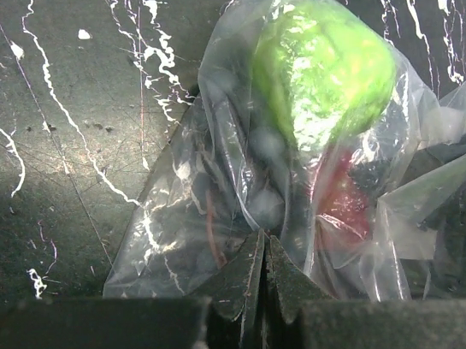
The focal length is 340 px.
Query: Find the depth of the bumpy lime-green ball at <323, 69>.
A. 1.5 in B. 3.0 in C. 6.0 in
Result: C.
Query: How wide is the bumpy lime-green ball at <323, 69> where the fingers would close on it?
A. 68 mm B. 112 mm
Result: A.
